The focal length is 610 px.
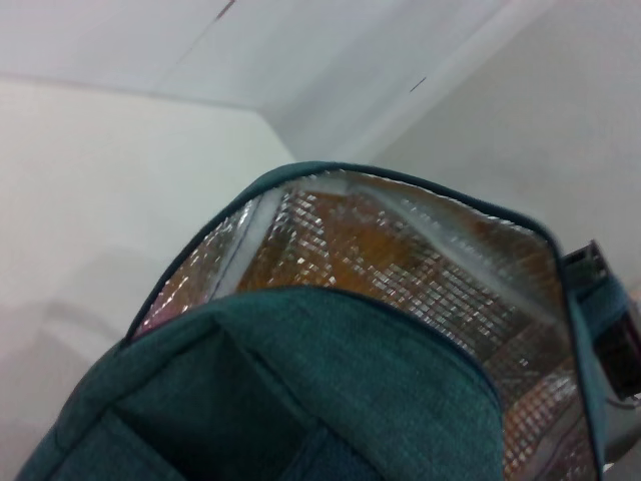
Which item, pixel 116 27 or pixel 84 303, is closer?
pixel 84 303

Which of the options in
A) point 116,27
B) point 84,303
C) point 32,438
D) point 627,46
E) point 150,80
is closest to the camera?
point 32,438

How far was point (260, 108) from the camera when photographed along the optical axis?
2.573 ft

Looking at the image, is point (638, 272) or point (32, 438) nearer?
point (32, 438)

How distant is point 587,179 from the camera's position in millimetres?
1428

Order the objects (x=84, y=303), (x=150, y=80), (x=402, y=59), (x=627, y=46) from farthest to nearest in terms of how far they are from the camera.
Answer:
(x=627, y=46)
(x=402, y=59)
(x=150, y=80)
(x=84, y=303)

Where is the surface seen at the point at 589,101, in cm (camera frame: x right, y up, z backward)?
(62.3, 32.0, -139.2)

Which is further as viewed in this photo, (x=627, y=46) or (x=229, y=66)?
(x=627, y=46)

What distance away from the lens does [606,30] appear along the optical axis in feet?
4.434

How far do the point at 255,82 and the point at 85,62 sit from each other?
255 mm

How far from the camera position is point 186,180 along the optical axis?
561 mm

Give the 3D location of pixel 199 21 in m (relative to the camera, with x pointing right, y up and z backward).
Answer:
(-0.098, 0.191, -0.528)

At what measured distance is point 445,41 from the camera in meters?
1.039

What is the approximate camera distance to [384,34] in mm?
827

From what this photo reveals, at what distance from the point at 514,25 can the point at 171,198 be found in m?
1.003

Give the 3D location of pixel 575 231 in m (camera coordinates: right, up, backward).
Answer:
(0.619, 0.027, -1.456)

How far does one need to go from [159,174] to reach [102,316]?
0.187 metres

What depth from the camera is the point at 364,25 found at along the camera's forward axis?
75.7cm

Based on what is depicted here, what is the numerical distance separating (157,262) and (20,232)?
10.5 centimetres

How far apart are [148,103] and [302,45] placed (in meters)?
0.201

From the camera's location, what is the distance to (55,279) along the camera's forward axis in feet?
1.198

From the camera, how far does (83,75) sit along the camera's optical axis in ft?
1.626

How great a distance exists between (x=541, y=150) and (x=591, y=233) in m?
0.230
